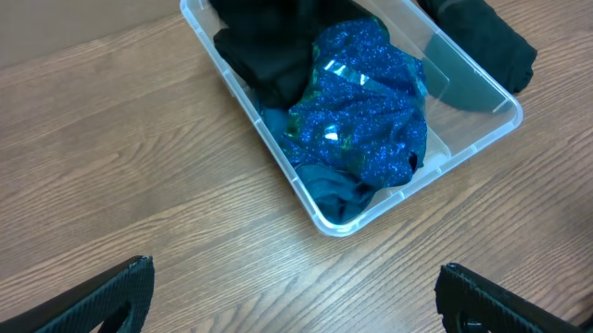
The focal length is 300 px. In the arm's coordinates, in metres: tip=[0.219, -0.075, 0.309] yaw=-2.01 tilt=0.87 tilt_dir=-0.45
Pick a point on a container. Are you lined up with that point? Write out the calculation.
Container: pixel (474, 112)
Where the gripper would land if lowered straight down: (291, 293)
Offset right in the image ≈ 0.234 m
Offset up in the image ≈ 0.217 m
Image right, in the arm's axes = (cos(yaw), sin(yaw)) = (cos(-2.01), sin(-2.01)) = (-0.425, -0.905)
Image up, in the arm's axes = (-sin(yaw), cos(yaw)) = (0.905, -0.425)
Move = offset right * image right + offset up * image up = 0.234 * (-0.425, -0.905) + 0.217 * (0.905, -0.425) = (0.097, -0.304) m
New position = tip + move = (0.219, -0.075) + (0.097, -0.304) = (0.316, -0.379) m
Length of the move = sqrt(0.097^2 + (-0.304)^2) = 0.319 m
Lined up (within 0.02 m)? 0.319 >= 0.02, so no
